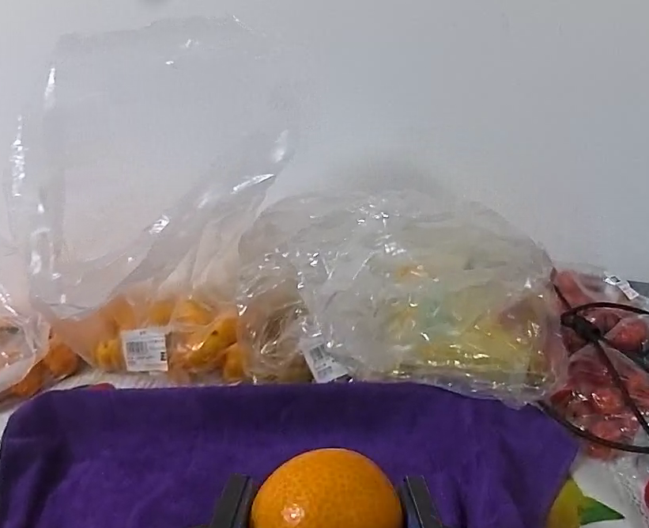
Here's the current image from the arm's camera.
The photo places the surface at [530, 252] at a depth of 7.8 in.
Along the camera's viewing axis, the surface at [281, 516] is 3.5 in out.
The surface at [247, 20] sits 15.3 in from the camera.
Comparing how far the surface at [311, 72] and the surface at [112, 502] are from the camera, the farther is the surface at [311, 72].
